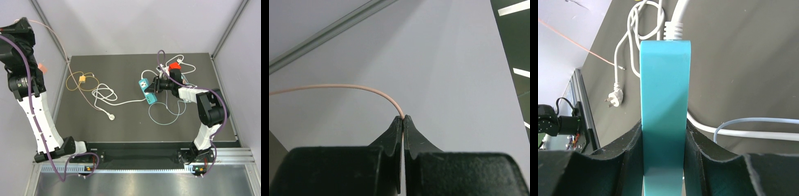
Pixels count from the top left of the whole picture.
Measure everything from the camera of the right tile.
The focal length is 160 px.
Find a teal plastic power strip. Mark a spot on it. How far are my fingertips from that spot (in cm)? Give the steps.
Where the fingertips would meet: at (664, 121), depth ~ 14.9 cm
Teal plastic power strip: at (665, 82), depth ~ 9.8 cm
Forward = object depth - fingertip depth = 9.8 - 14.9 = -5.1 cm
Right of the fingertips ~ 0.2 cm
Down from the fingertips ~ -3.1 cm
Distance = sqrt(forward**2 + right**2 + down**2) = sqrt((-5.1)**2 + 0.2**2 + (-3.1)**2) = 6.0 cm
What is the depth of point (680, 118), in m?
0.105
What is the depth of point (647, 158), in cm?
11.4
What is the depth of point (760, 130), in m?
0.181
